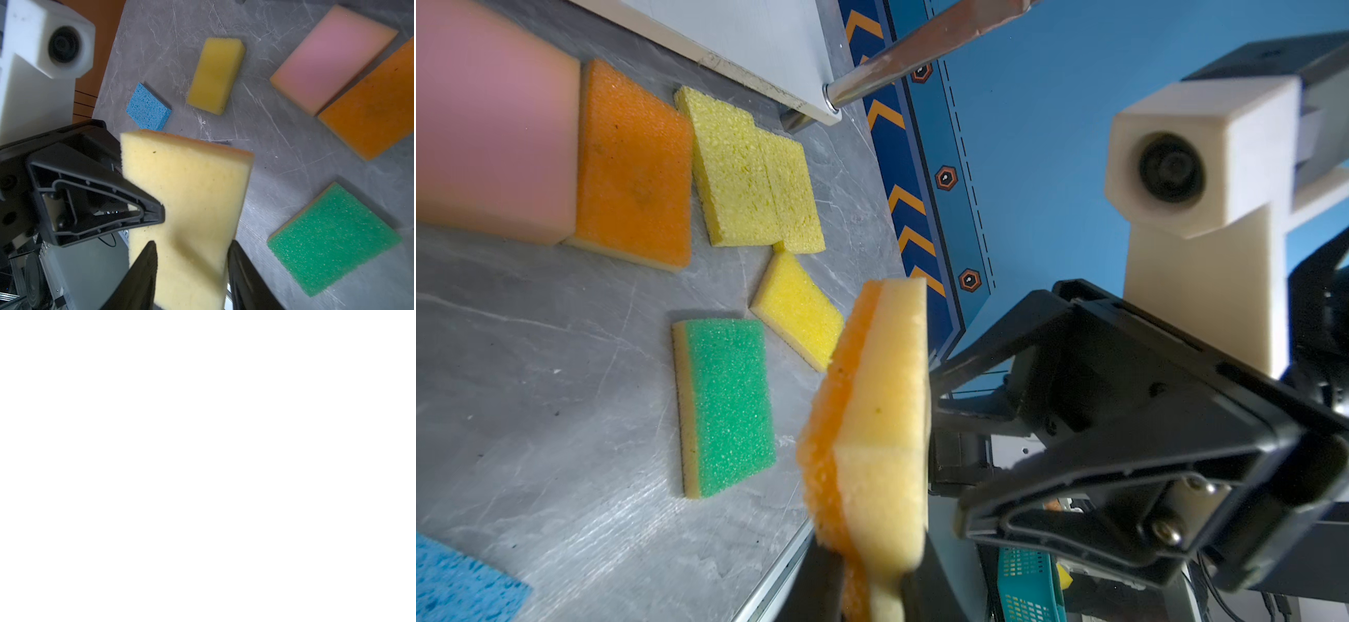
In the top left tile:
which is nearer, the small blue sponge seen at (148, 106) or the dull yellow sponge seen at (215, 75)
The dull yellow sponge
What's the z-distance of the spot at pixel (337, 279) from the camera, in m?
0.211 metres
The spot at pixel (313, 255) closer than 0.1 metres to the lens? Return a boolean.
False
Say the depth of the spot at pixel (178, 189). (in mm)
91 millimetres
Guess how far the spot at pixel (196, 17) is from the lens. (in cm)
34.4 centimetres
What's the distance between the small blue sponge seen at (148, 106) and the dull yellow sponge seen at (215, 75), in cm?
17.4 centimetres
